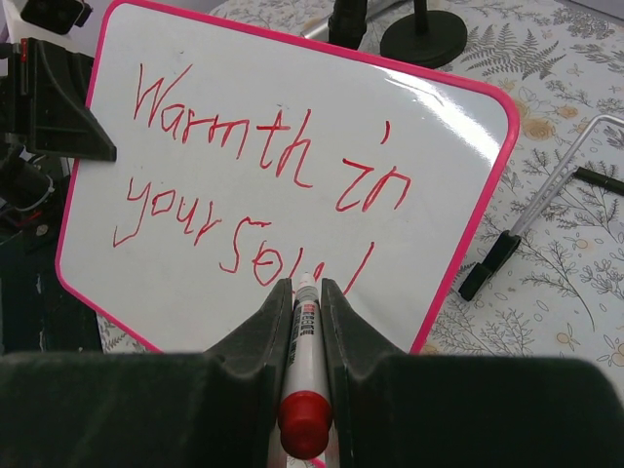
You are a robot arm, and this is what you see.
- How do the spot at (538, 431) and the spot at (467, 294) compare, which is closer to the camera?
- the spot at (538, 431)
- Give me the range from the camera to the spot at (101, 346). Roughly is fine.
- 16 inches
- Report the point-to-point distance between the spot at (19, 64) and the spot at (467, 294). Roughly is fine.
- 17 inches
